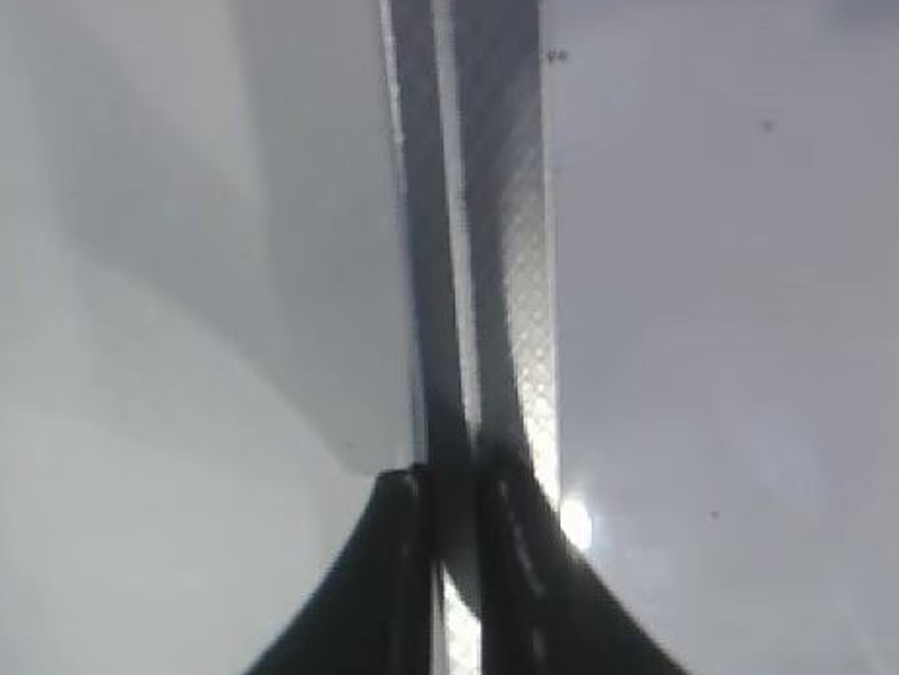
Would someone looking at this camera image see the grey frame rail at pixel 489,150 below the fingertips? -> no
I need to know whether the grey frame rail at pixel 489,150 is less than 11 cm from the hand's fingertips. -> yes
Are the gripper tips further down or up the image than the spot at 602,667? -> up
